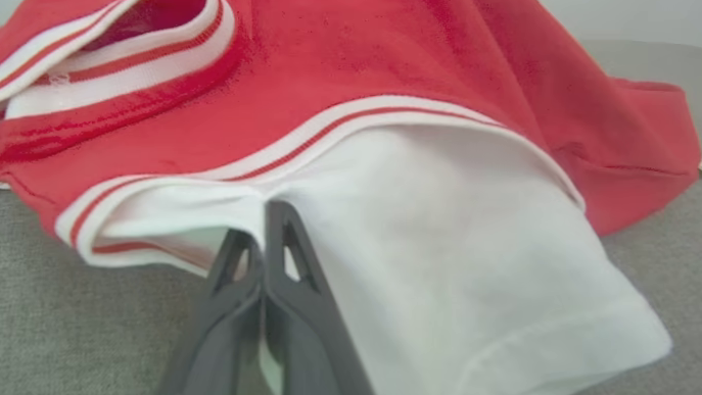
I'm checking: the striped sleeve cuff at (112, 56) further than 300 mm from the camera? nope
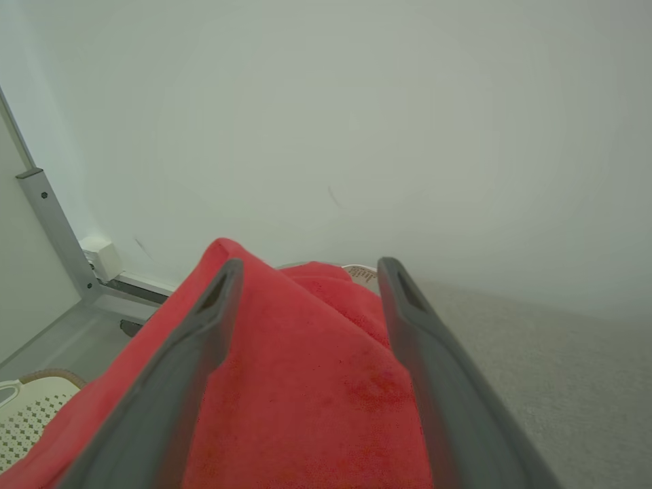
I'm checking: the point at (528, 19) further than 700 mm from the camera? nope
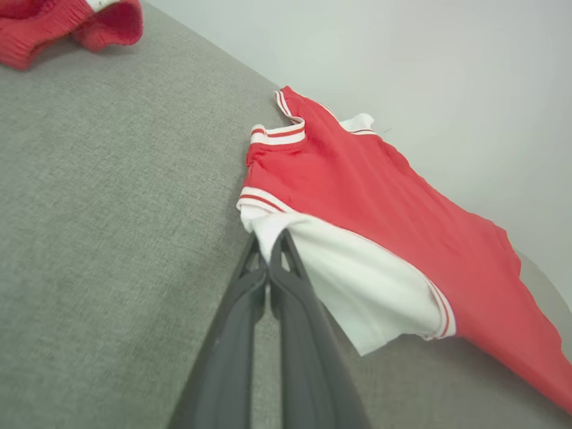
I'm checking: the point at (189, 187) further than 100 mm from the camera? yep
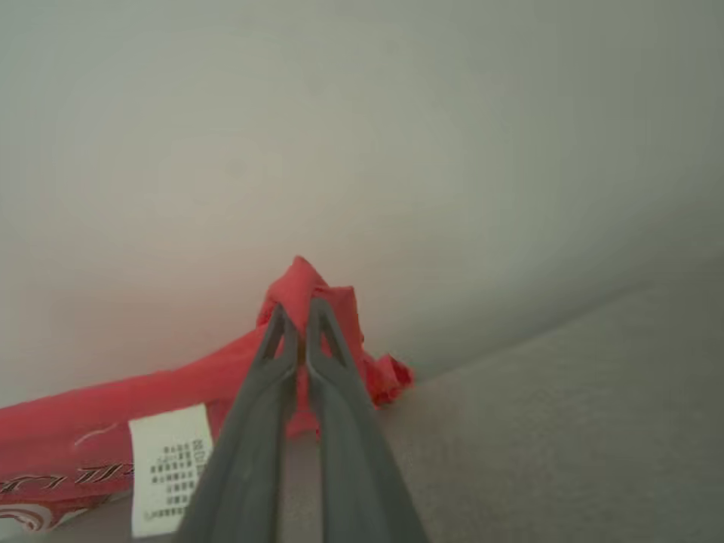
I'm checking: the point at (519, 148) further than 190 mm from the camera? yep
